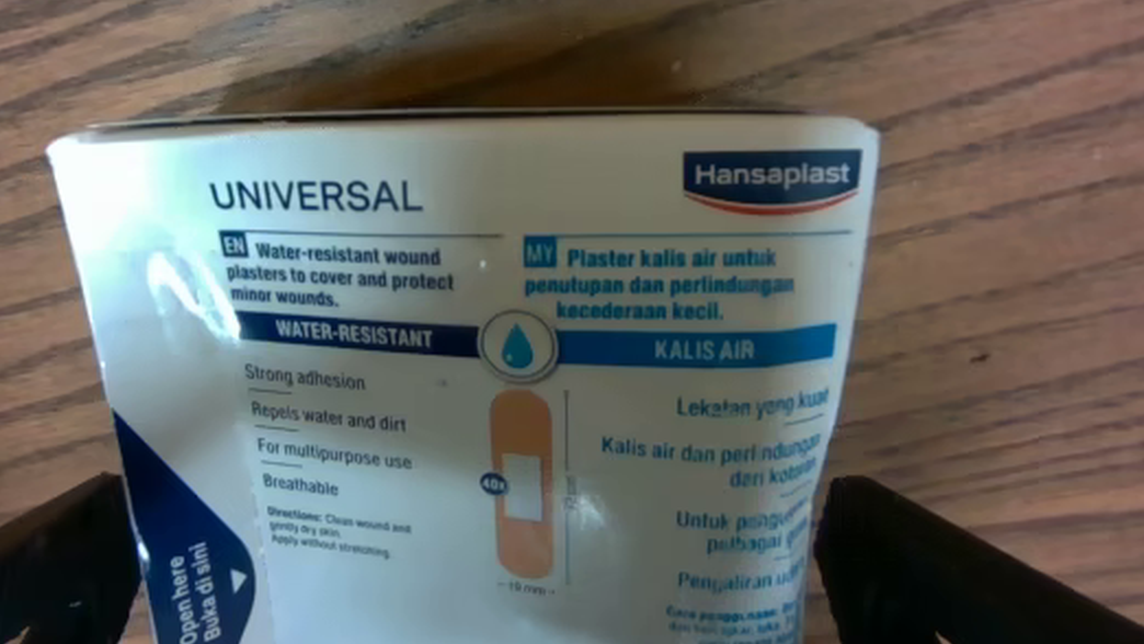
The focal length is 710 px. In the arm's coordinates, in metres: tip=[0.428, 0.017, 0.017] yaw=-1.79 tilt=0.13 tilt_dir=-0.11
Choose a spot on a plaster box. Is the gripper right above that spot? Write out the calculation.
Plaster box: pixel (478, 369)
Where the gripper would land: (469, 516)
Error right in the picture ~ 0.001 m
Error up in the picture ~ 0.029 m
Picture right, in the arm's axes = (cos(yaw), sin(yaw)) = (cos(-1.79), sin(-1.79)) = (-0.217, -0.976)
Picture up, in the arm's axes = (-sin(yaw), cos(yaw)) = (0.976, -0.217)
Move = error right * picture right + error up * picture up = 0.001 * (-0.217, -0.976) + 0.029 * (0.976, -0.217) = (0.028, -0.007) m
New position = tip + move = (0.428, 0.017) + (0.028, -0.007) = (0.456, 0.010) m
Distance to move = sqrt(0.028**2 + (-0.007)**2) = 0.029 m
Lined up (within 0.02 m)? 0.029 >= 0.02, so no
